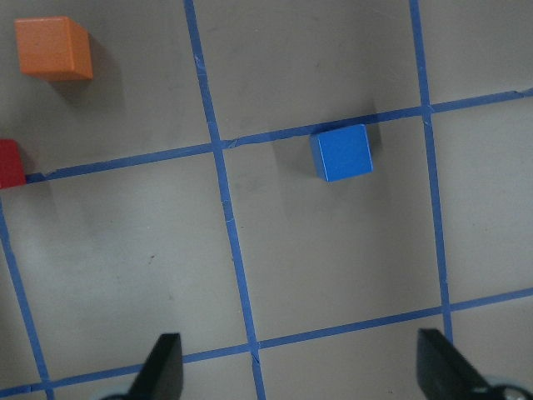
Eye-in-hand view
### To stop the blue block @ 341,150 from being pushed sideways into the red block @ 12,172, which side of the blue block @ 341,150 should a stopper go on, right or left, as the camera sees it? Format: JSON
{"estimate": "left"}

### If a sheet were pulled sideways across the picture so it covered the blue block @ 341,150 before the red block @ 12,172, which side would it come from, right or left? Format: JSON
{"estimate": "right"}

